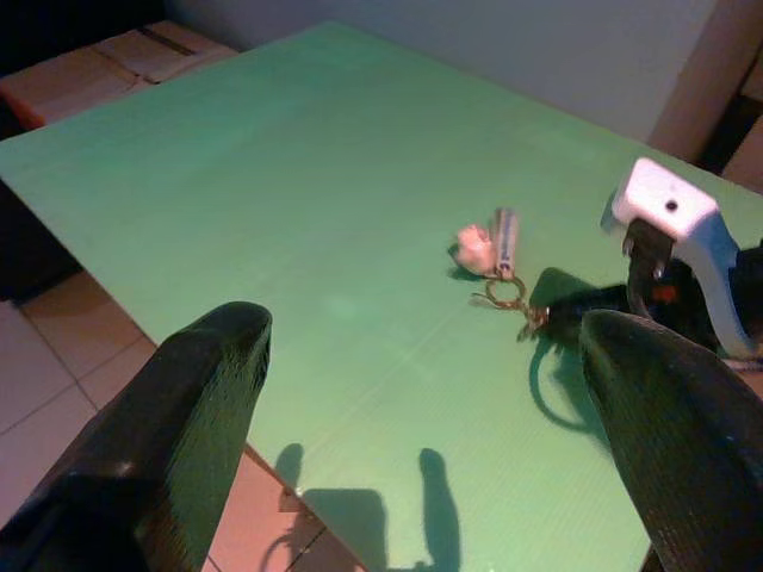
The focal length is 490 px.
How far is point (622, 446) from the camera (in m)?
0.085
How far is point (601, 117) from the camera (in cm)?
50.0
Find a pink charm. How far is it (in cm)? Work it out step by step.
Location: (475, 255)
Edges: (474, 273), (478, 226)
Size in the image = √((478 - 474)² + (273 - 226)²) = 47 px
True size ≈ 3.5 cm
Depth = focal length × true size / size in the image = 490 × 3.5 / 47 = 36.5 cm
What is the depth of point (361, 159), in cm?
45.5
